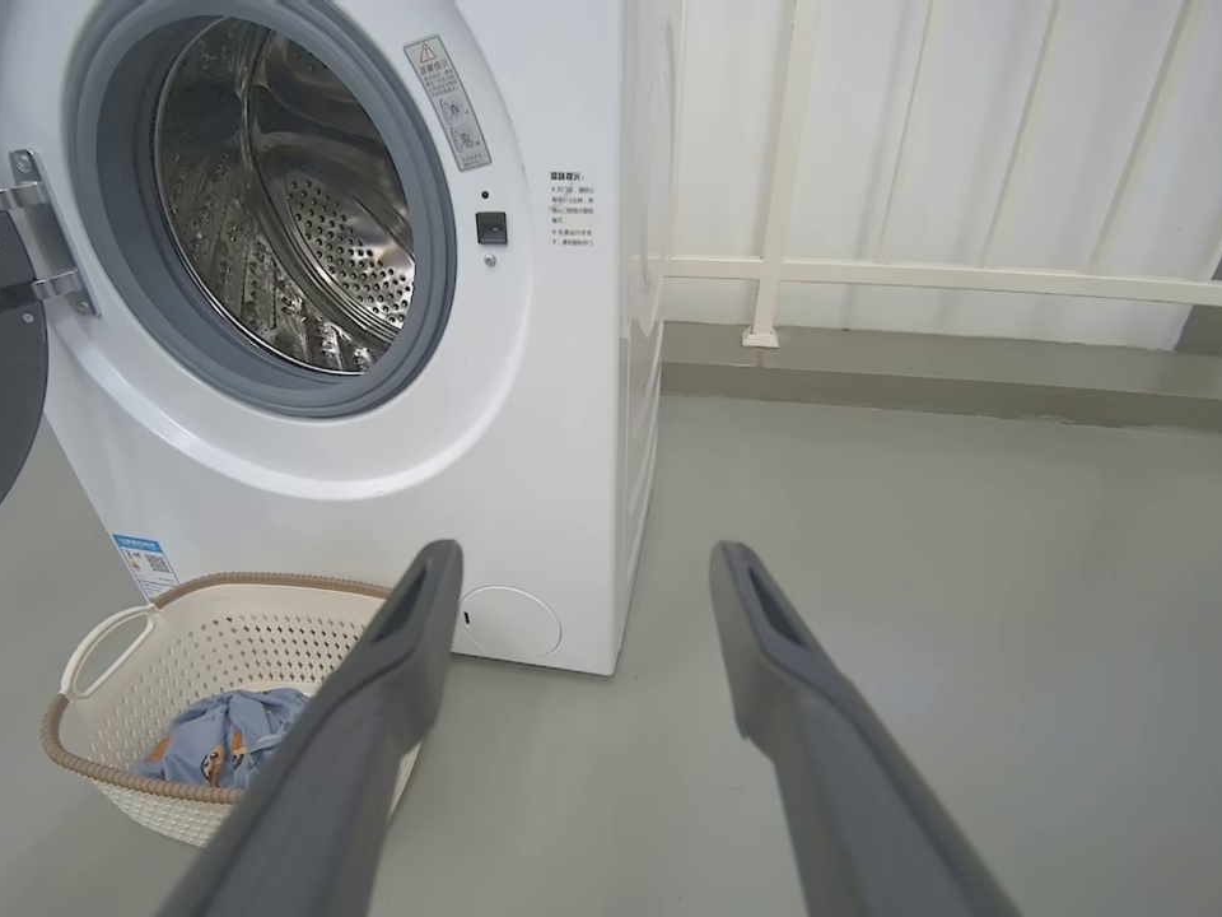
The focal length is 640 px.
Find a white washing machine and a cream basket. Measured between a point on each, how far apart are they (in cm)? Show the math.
White washing machine: pixel (567, 485), depth ≈ 52.0 cm
Cream basket: pixel (197, 642), depth ≈ 62.4 cm
Difference across the image ≈ 39.5 cm
Depth difference = 62.4 - 52.0 = 10.4 cm
Distance = sqrt(difference across the image^2 + depth difference^2) = sqrt(39.5^2 + 10.4^2) = 40.8 cm
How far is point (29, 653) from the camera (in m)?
0.72
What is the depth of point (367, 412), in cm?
55.5
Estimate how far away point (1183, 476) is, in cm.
92.0
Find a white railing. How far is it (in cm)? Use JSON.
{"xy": [1025, 279], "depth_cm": 106.7}
